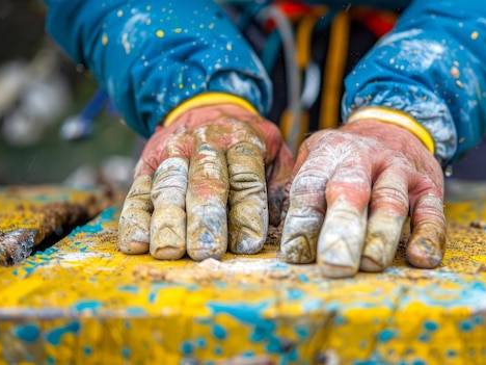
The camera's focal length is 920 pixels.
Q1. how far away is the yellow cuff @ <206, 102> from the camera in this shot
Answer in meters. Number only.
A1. 0.648

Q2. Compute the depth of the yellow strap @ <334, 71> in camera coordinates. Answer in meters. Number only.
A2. 0.842

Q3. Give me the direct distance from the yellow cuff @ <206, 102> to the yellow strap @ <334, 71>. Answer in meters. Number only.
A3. 0.220

